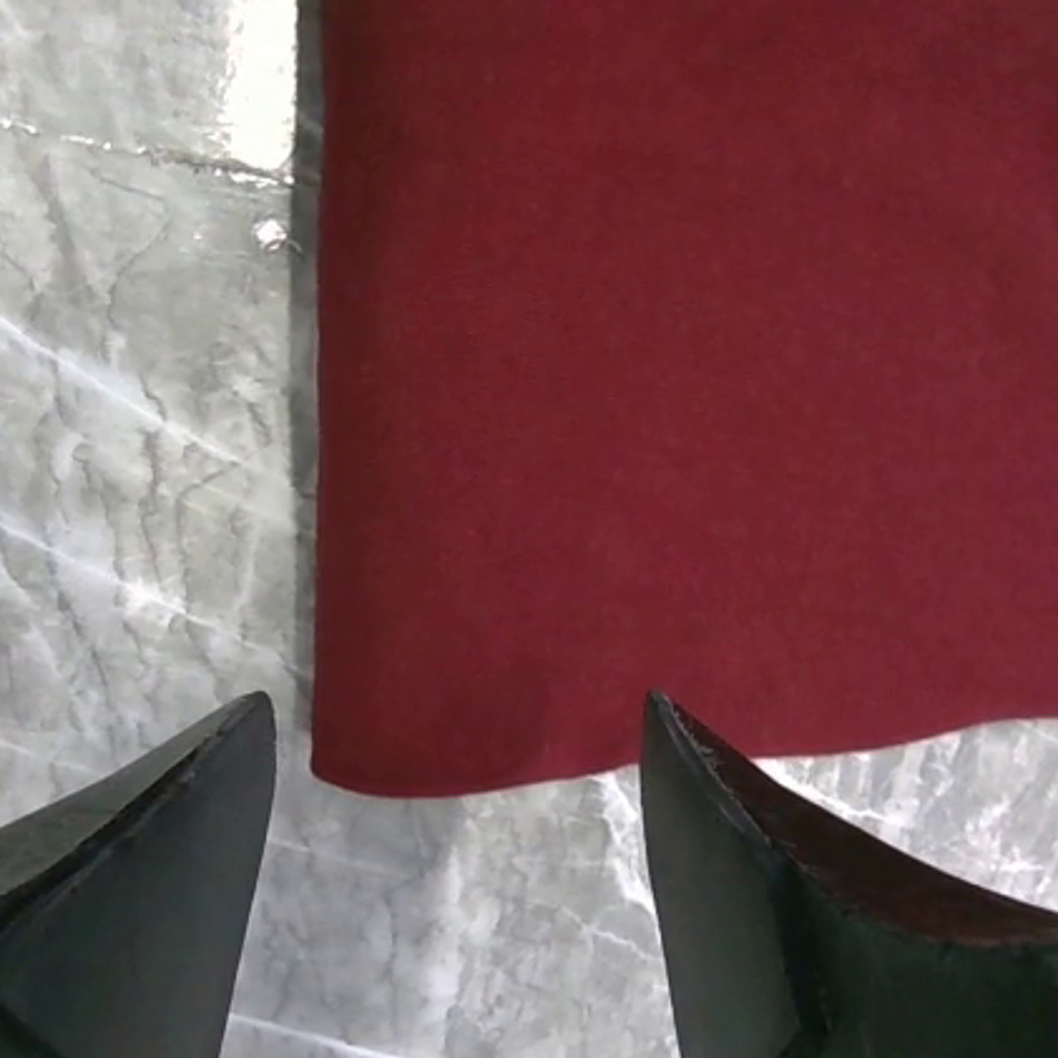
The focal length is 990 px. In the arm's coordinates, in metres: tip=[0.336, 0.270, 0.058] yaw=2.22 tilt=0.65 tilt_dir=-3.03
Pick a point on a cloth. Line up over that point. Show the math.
Cloth: pixel (795, 370)
Spot straight below the gripper: (385, 636)
Error right in the image ≈ 0.087 m
Error up in the image ≈ 0.045 m
Image right, in the arm's axes = (cos(yaw), sin(yaw)) = (cos(2.22), sin(2.22)) = (-0.605, 0.797)
Image up, in the arm's axes = (-sin(yaw), cos(yaw)) = (-0.797, -0.605)
Move = error right × image right + error up × image up = 0.087 × (-0.605, 0.797) + 0.045 × (-0.797, -0.605) = (-0.088, 0.042) m
Target = tip + move = (0.336, 0.270) + (-0.088, 0.042) = (0.248, 0.312) m
Length of the move = √((-0.088)² + 0.042²) = 0.098 m
Already lined up (within 0.02 m)? 0.098 ≥ 0.02, so no
